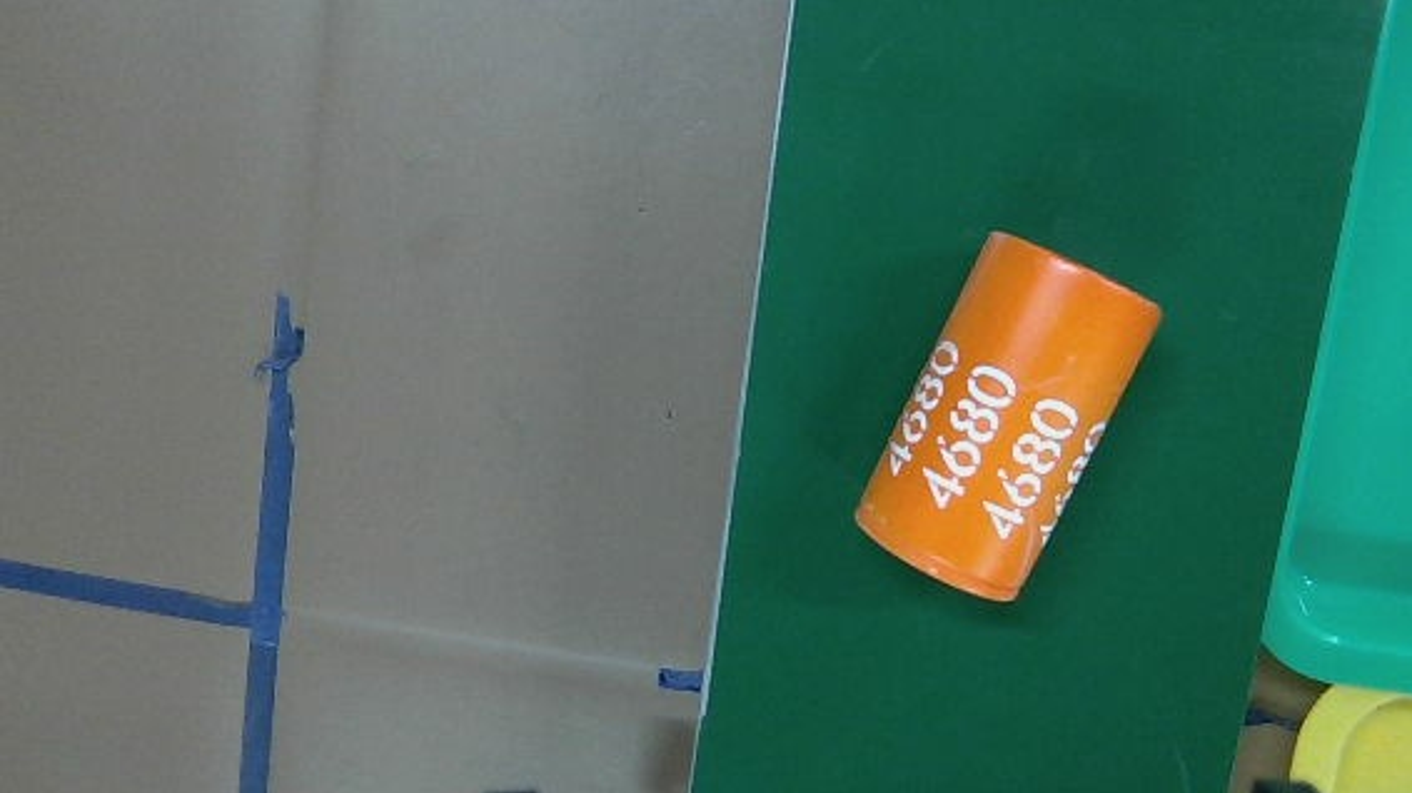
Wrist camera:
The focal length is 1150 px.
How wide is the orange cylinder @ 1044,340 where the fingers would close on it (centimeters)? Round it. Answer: Best guess: 5 cm.
